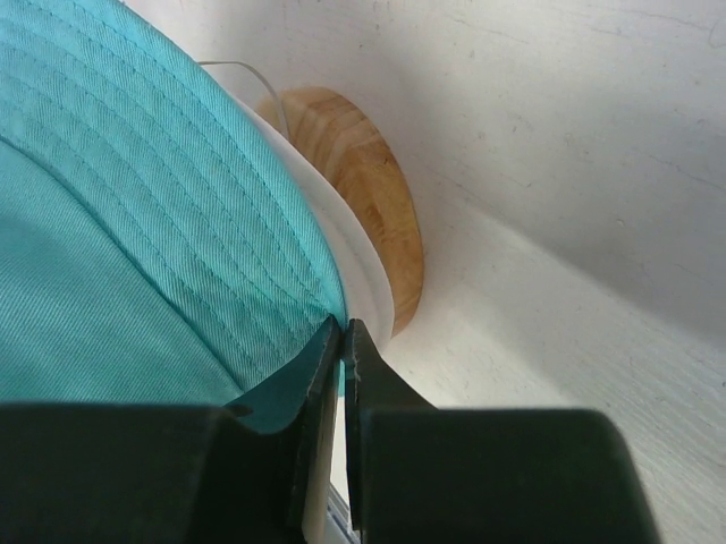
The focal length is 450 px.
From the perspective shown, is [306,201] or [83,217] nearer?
[306,201]

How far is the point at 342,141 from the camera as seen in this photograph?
19.9cm

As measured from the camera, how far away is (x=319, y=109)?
0.677 ft

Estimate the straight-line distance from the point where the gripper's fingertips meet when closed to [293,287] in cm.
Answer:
2.5

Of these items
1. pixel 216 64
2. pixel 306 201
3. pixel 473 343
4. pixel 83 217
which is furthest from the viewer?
pixel 216 64

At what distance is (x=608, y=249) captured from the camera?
0.139 m

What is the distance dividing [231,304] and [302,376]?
0.084m

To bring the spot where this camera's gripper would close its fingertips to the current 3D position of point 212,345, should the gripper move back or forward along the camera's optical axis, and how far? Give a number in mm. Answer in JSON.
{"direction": "forward", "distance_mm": 22}

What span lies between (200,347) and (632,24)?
17.0 centimetres

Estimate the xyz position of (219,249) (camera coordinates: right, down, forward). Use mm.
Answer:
(-54, -11, 165)

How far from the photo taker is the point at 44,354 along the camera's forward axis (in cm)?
16.1

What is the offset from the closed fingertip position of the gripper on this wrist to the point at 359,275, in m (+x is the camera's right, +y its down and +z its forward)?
(0.005, -0.018, 0.017)

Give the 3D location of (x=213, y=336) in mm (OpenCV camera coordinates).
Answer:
(-57, 22, 170)

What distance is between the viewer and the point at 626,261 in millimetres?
136

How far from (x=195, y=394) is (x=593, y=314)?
14.8 cm

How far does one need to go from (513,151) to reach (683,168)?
0.052 m

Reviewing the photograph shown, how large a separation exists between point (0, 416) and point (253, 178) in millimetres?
131

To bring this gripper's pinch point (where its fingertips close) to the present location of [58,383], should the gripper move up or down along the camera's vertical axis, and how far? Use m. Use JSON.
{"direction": "down", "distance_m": 0.023}

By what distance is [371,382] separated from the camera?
8.9 centimetres

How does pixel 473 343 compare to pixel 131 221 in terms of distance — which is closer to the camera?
pixel 131 221

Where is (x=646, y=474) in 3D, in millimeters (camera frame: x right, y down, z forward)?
(102, 71, 158)

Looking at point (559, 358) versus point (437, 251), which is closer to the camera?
point (559, 358)

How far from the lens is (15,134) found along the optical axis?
0.182m

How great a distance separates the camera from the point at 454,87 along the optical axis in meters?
0.163

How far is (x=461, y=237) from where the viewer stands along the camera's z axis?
0.619 feet

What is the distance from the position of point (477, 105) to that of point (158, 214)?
12.5 cm

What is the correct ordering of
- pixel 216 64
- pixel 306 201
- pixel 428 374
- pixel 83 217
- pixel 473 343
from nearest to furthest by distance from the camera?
pixel 306 201 → pixel 83 217 → pixel 473 343 → pixel 428 374 → pixel 216 64
